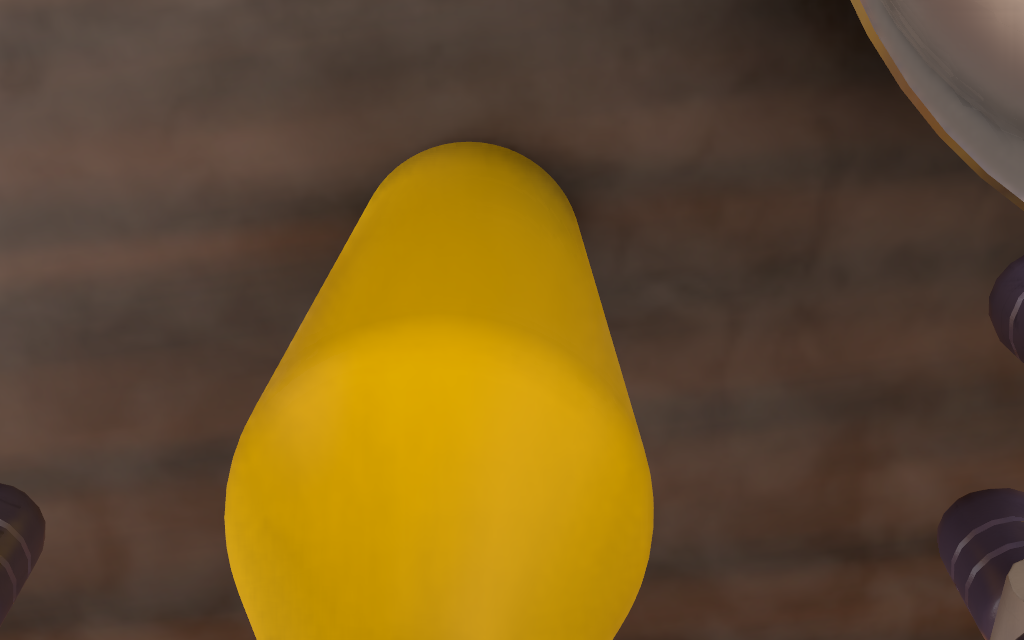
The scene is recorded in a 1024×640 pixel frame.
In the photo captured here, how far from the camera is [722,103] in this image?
0.948 ft

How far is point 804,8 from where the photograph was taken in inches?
10.97

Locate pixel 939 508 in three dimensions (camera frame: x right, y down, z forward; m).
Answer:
(0.164, 0.072, 0.346)

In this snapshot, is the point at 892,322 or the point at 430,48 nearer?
the point at 430,48

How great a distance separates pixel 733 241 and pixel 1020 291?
129mm

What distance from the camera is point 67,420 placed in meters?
0.328

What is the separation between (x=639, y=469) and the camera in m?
0.146

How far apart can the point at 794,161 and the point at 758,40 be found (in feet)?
0.135

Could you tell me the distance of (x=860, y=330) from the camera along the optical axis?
0.319 m

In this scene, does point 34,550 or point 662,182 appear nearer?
point 34,550

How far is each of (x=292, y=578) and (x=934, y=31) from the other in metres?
0.231

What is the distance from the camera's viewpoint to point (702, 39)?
0.282 meters

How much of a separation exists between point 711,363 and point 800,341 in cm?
3.2

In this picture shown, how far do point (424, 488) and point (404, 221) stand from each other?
0.096m

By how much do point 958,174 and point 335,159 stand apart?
20.6 cm

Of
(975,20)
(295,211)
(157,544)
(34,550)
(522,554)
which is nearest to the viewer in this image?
(522,554)

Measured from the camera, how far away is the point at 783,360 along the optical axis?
0.323m

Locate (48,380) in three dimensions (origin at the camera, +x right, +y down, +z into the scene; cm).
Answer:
(-16.6, 2.2, 32.2)

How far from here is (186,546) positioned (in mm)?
349

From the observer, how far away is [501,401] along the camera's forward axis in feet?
0.433

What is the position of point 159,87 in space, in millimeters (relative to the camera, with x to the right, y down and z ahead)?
(-112, -74, 285)

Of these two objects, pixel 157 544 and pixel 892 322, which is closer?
pixel 892 322

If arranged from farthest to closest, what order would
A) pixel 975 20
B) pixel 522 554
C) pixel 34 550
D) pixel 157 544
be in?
pixel 157 544
pixel 975 20
pixel 34 550
pixel 522 554
